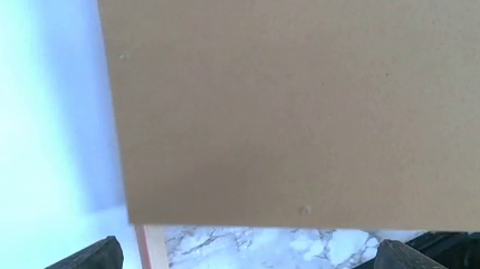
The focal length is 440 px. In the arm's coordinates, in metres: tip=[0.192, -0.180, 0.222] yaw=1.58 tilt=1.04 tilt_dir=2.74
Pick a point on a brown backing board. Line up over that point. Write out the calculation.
Brown backing board: pixel (314, 74)
Where the gripper would land: (102, 230)
Error right in the picture ≈ 0.071 m
Error up in the picture ≈ 0.086 m
Picture right, in the arm's axes = (cos(yaw), sin(yaw)) = (cos(1.58), sin(1.58)) = (-0.009, 1.000)
Picture up, in the arm's axes = (-sin(yaw), cos(yaw)) = (-1.000, -0.009)
Move = error right * picture right + error up * picture up = 0.071 * (-0.009, 1.000) + 0.086 * (-1.000, -0.009) = (-0.087, 0.070) m
New position = tip + move = (0.192, -0.180) + (-0.087, 0.070) = (0.105, -0.110) m
Distance to move = sqrt((-0.087)^2 + 0.070^2) = 0.112 m
Lined up already (within 0.02 m)? 0.112 >= 0.02, so no
